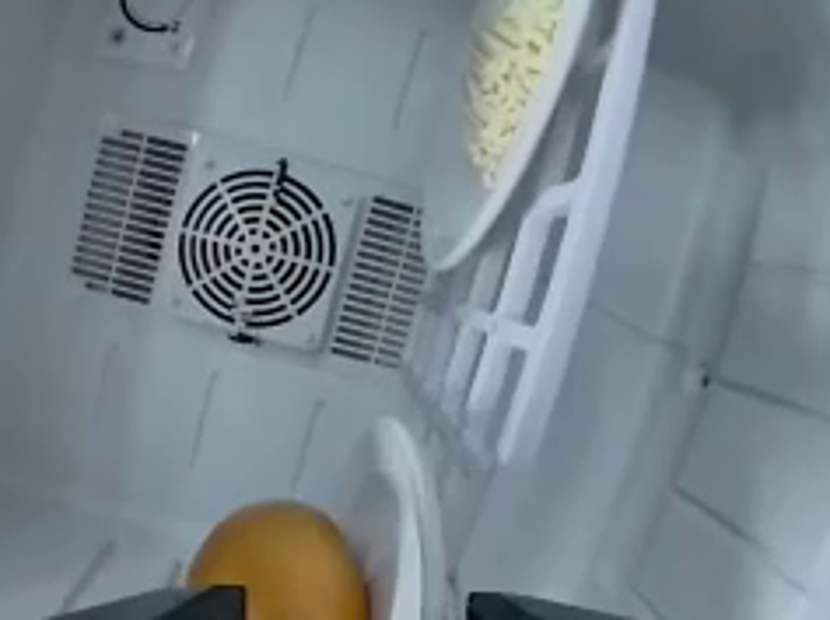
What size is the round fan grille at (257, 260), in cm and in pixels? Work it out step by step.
Physical span ≈ 7.8 cm
Edges: (257, 169), (257, 327)
Span in pixels = 327 - 169 = 158 px
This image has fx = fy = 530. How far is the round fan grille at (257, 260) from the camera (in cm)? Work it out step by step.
Depth = focal length · physical span / span in pixels = 530 · 7.8 / 158 = 26.2 cm
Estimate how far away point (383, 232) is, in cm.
26.3
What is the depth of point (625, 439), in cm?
28.8
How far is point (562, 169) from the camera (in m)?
0.11
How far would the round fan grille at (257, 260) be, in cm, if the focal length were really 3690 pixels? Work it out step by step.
Depth = focal length · physical span / span in pixels = 3690 · 7.8 / 158 = 182.2 cm
